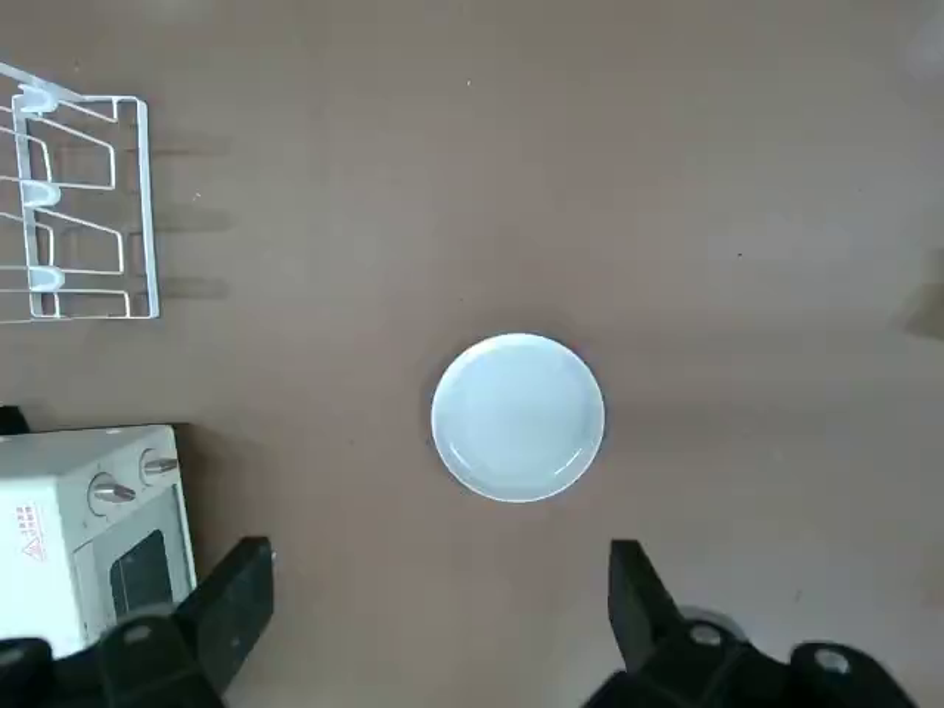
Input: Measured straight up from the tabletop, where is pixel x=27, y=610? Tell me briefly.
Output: Measured up from the tabletop, pixel x=27, y=610 is at 7.9 inches.
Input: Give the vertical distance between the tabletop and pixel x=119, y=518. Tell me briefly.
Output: Measured up from the tabletop, pixel x=119, y=518 is at 5.2 inches.
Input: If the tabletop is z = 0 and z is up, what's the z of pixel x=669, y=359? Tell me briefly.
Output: Measured up from the tabletop, pixel x=669, y=359 is at 0.0 inches.
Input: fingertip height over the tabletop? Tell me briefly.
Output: To bring its tips level with the tabletop, the hand must descend 18.5 inches.
